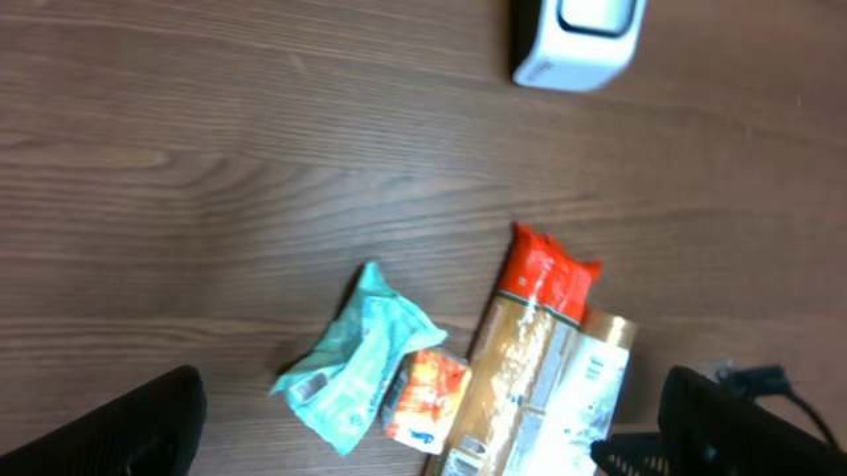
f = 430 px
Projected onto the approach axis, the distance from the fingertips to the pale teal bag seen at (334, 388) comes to 16.8 cm.
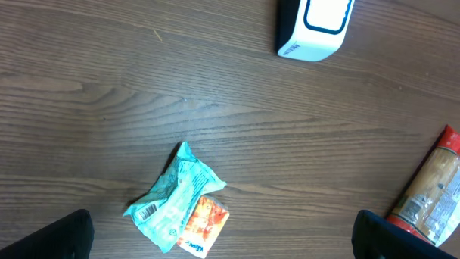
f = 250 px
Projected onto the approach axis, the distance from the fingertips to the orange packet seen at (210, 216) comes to 18.8 cm.
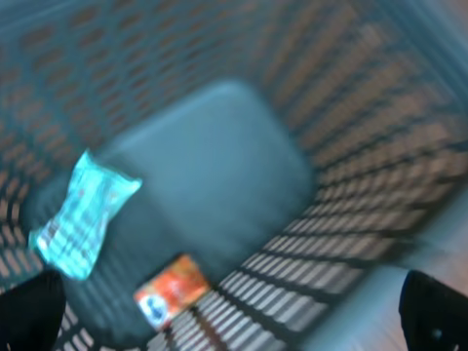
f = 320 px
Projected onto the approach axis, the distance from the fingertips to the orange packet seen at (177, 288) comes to 20.9 cm.
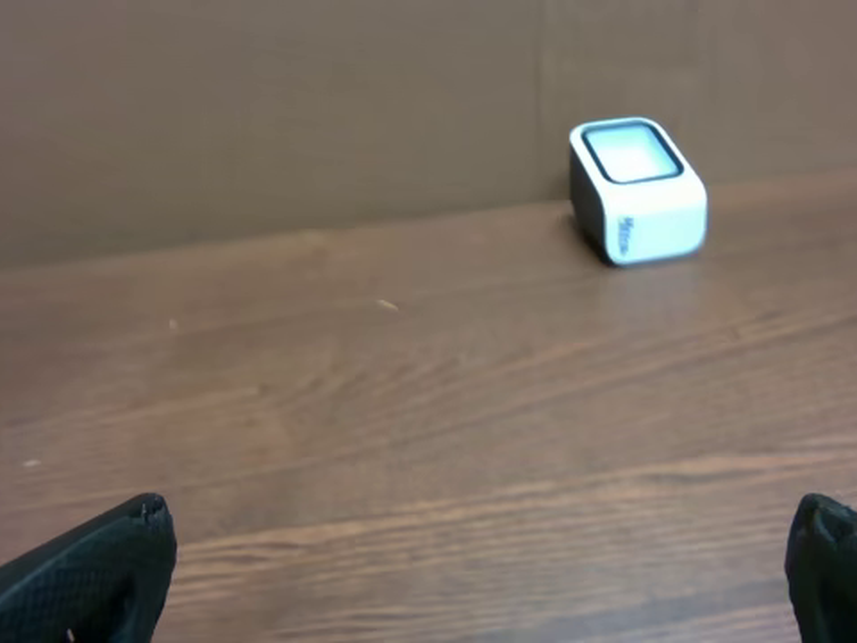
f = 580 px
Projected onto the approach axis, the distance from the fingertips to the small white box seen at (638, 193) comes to 39.6 cm.
